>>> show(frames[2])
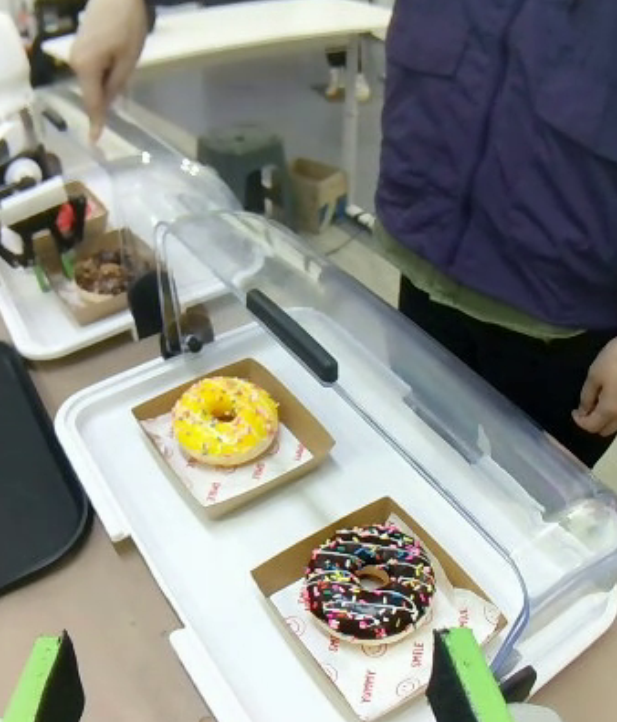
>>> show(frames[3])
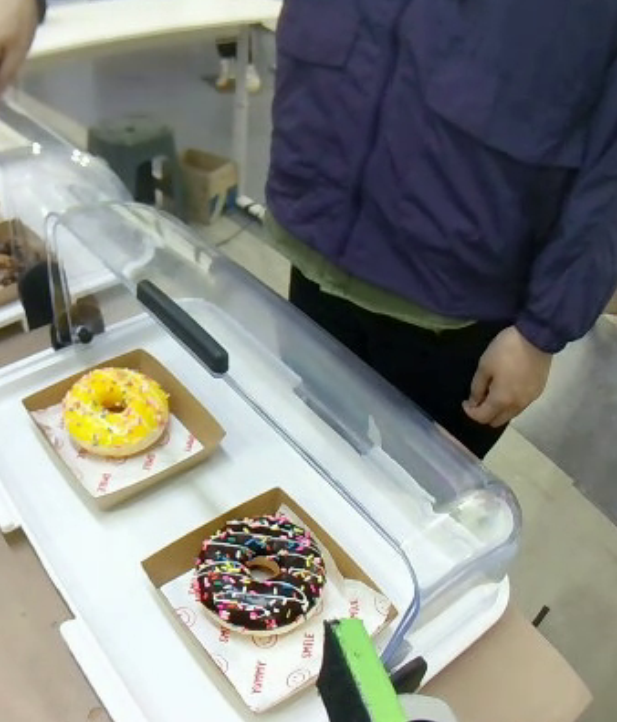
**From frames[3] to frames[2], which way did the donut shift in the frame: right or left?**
Right

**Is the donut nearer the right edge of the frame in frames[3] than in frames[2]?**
No

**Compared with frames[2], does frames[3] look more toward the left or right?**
Right

